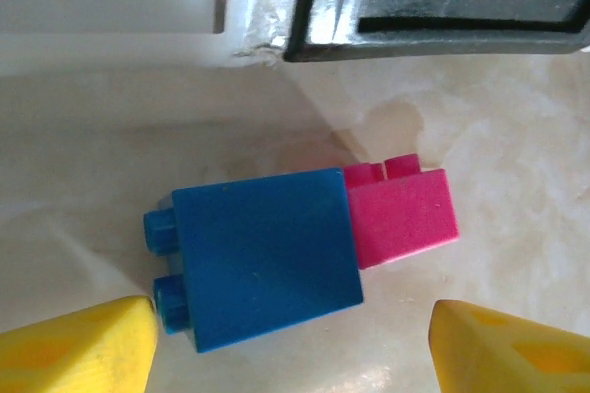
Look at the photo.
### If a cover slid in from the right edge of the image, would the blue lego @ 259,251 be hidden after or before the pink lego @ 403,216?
After

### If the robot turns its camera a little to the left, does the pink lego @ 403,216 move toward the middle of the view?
No

